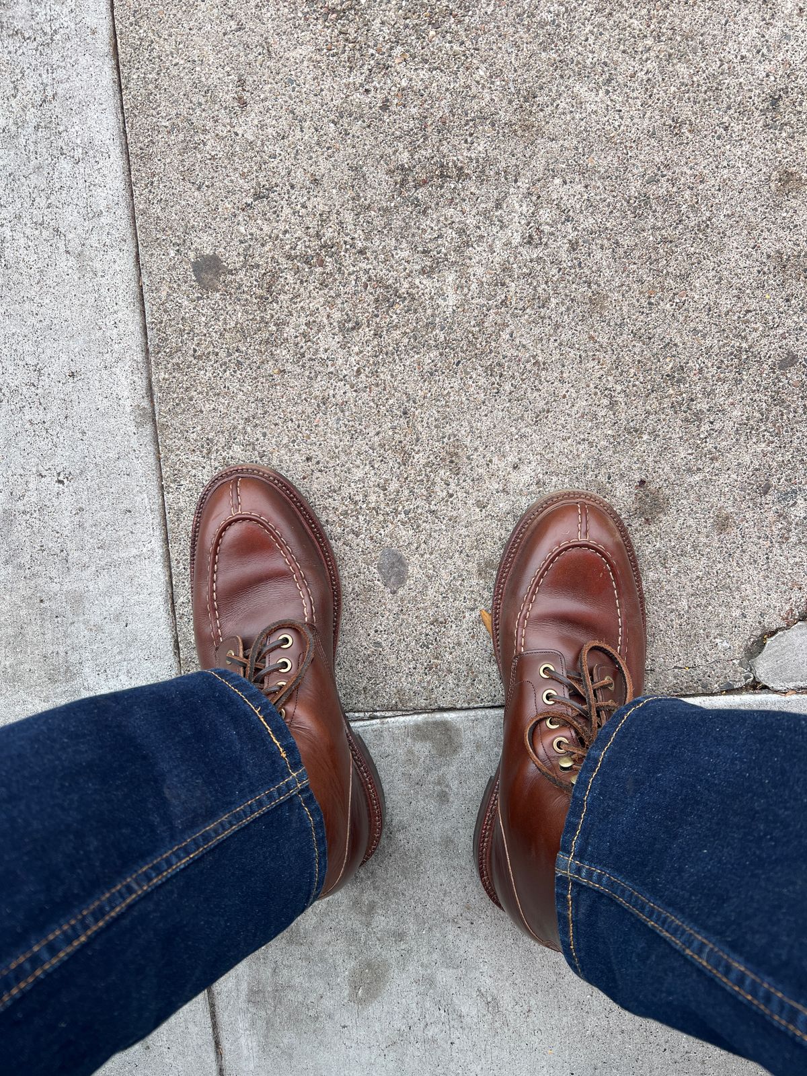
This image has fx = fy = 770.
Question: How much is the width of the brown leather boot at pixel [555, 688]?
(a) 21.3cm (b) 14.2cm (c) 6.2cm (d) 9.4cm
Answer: d

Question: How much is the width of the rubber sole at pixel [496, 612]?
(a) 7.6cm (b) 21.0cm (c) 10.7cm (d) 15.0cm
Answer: c

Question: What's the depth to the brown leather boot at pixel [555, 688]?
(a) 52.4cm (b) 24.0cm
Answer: a

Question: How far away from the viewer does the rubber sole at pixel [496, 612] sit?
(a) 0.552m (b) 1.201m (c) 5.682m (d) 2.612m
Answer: a

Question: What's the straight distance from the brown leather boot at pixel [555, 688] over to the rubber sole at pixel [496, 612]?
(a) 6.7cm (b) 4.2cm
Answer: a

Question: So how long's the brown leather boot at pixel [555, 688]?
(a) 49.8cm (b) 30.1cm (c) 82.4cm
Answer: b

